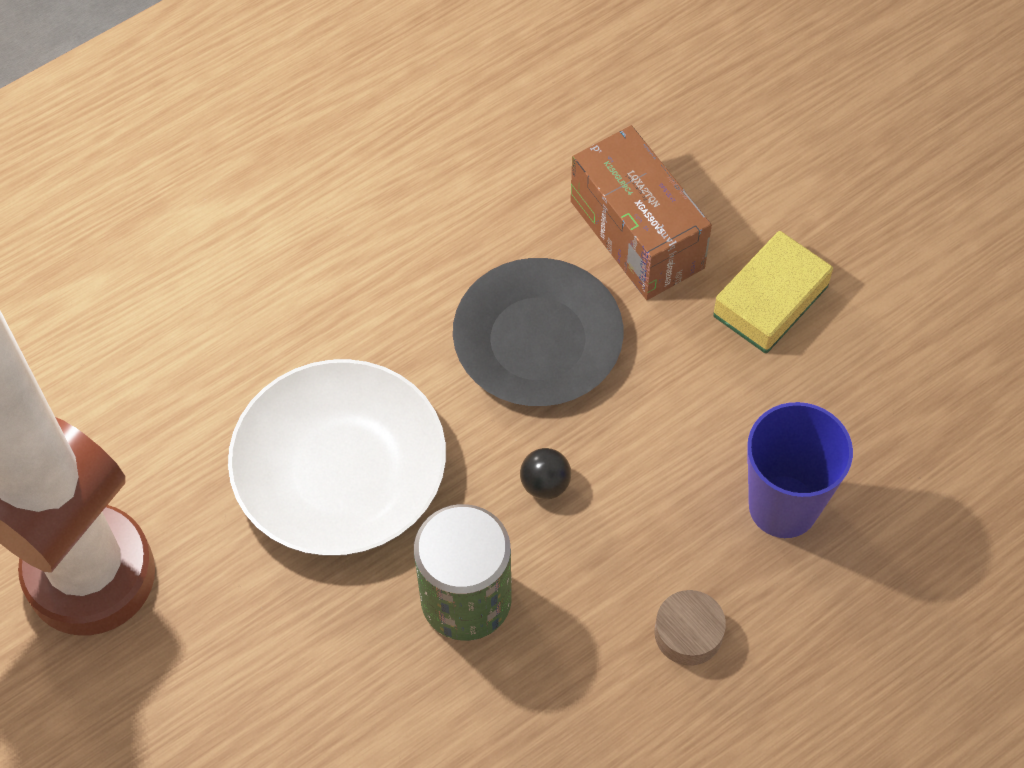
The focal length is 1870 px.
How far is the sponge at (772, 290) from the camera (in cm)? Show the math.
True span ≈ 9.8 cm
Edge pixels: (735, 332), (809, 251)
Span in the image = √((809 - 735)² + (332 - 251)²) = 110 px
Distance from the camera = focal length · true span / span in the image = 1870 · 9.8 / 110 = 166.6 cm
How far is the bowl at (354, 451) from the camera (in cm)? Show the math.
True span ≈ 17.8 cm
Edge pixels: (234, 491), (439, 423)
Span in the image = √((439 - 234)² + (491 - 423)²) = 216 px
Distance from the camera = focal length · true span / span in the image = 1870 · 17.8 / 216 = 154.1 cm
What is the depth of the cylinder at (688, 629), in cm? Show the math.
True span ≈ 6.0 cm
Edge pixels: (680, 663), (698, 591)
Span in the image = √((698 - 680)² + (663 - 591)²) = 74 px
Distance from the camera = focal length · true span / span in the image = 1870 · 6.0 / 74 = 151.6 cm
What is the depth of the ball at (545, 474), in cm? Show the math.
True span ≈ 4.2 cm
Edge pixels: (545, 448), (545, 499)
Span in the image = 499 - 448 = 51 px
Distance from the camera = focal length · true span / span in the image = 1870 · 4.2 / 51 = 154.0 cm
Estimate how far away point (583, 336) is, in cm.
163.6
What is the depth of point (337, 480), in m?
1.572
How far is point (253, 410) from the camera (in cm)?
157.4
